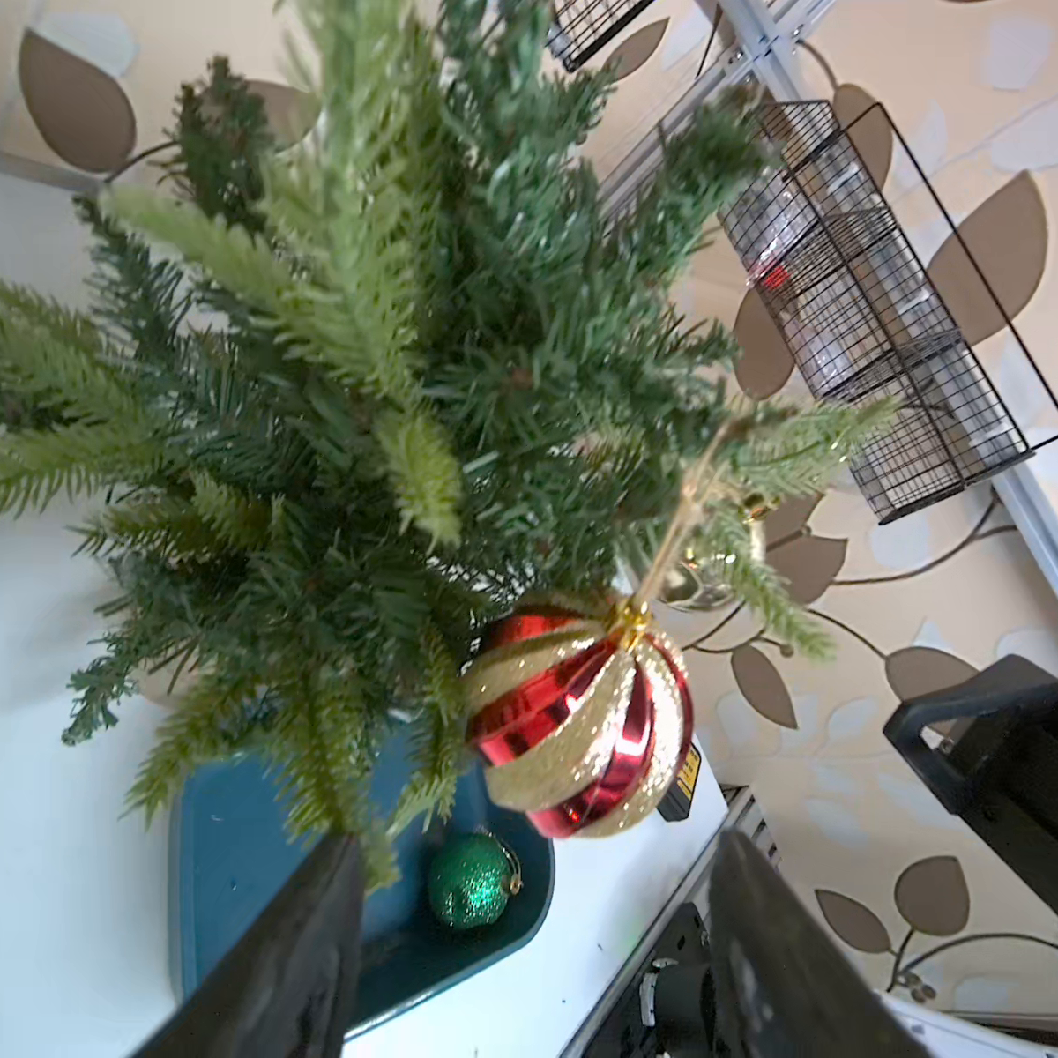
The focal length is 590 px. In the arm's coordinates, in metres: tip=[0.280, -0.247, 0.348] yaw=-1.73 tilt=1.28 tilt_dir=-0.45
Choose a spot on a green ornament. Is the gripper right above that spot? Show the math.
Green ornament: at (473, 868)
Where the gripper would land: (52, 987)
Gap right in the image ~ 0.203 m
Gap up in the image ~ 0.068 m
Image right, in the arm's axes = (cos(yaw), sin(yaw)) = (cos(-1.73), sin(-1.73)) = (-0.159, -0.987)
Image up, in the arm's axes = (-sin(yaw), cos(yaw)) = (0.987, -0.159)
Move = gap right * image right + gap up * image up = 0.203 * (-0.159, -0.987) + 0.068 * (0.987, -0.159) = (0.035, -0.211) m
Target = tip + move = (0.280, -0.247) + (0.035, -0.211) = (0.315, -0.458) m
Length of the move = sqrt(0.035**2 + (-0.211)**2) = 0.214 m
Lined up (within 0.02 m)? 0.214 >= 0.02, so no
